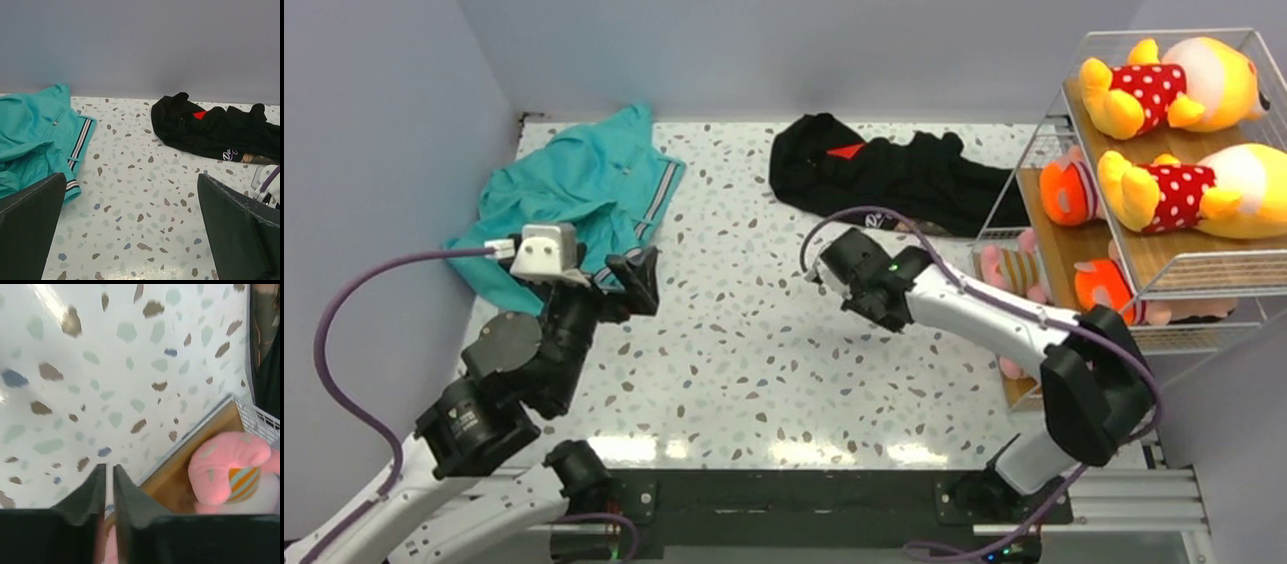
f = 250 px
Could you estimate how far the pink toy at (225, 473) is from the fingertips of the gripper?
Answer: 0.180 m
